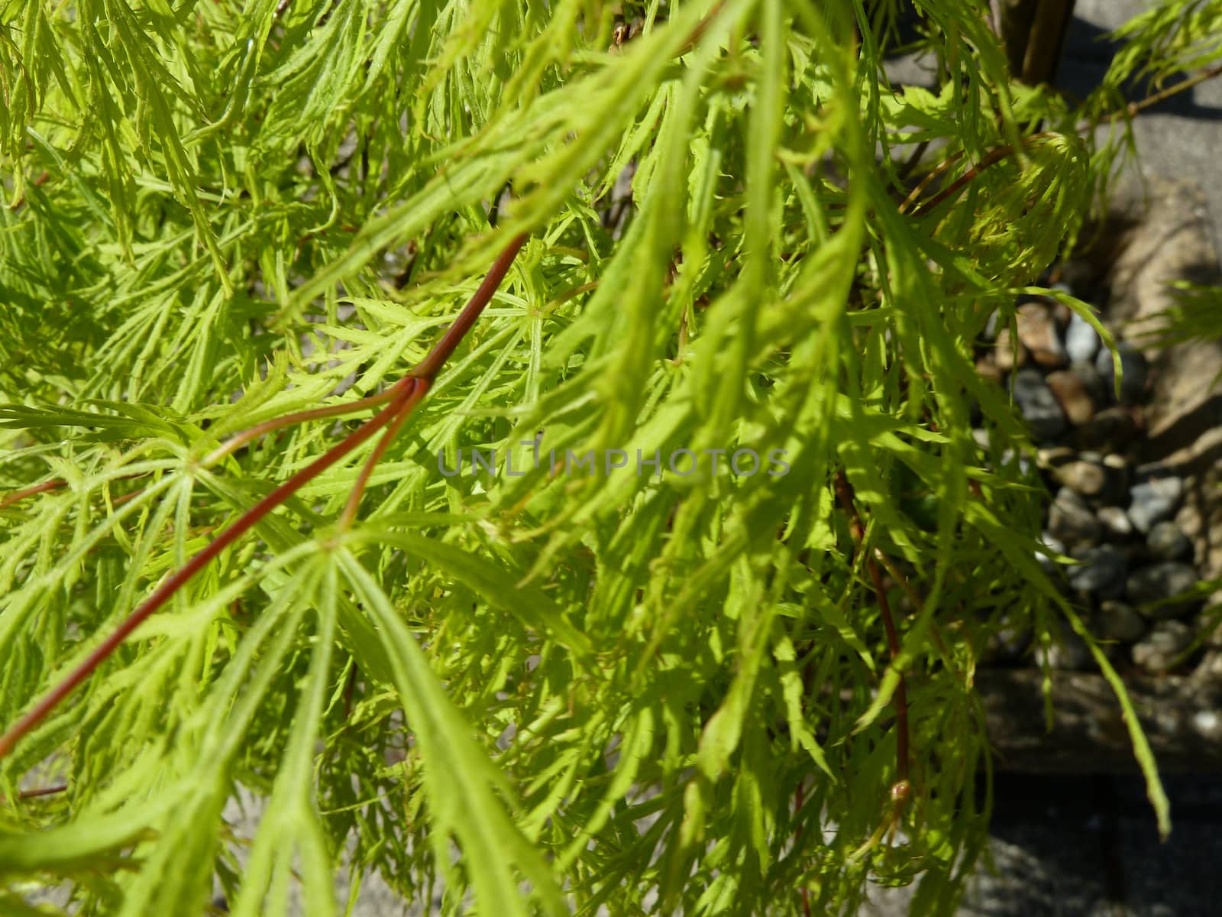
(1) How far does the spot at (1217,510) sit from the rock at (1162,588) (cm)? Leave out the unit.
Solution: 4.8
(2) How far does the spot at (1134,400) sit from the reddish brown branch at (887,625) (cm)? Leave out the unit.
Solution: 40.6
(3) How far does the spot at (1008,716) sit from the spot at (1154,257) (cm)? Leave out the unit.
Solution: 27.9
